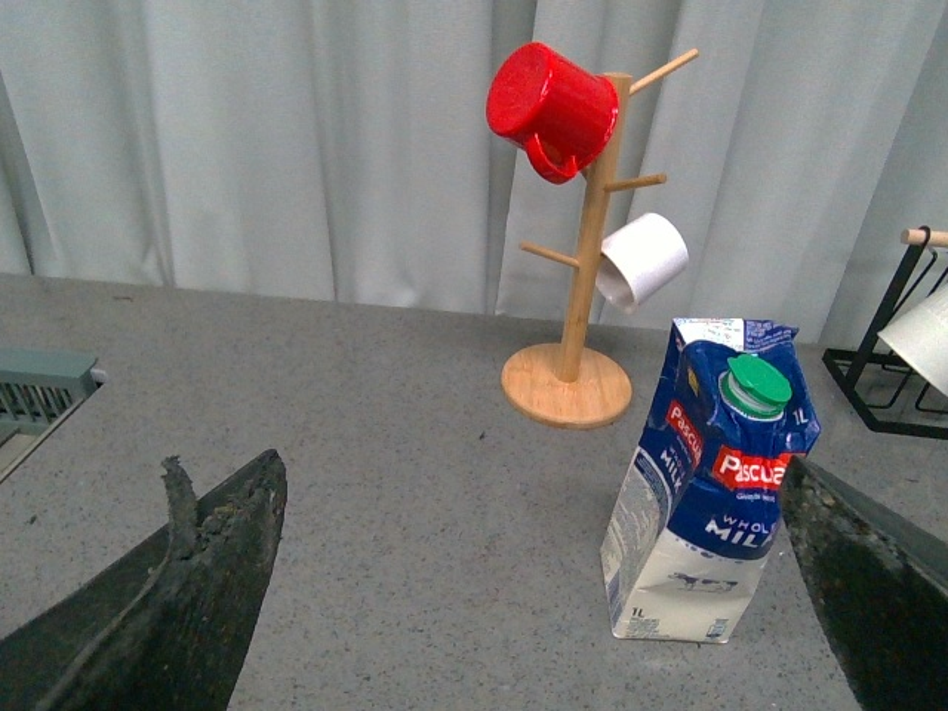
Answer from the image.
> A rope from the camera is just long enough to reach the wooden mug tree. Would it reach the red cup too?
yes
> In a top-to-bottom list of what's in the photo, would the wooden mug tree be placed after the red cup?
yes
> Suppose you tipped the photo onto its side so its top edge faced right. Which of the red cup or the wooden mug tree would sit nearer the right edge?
the red cup
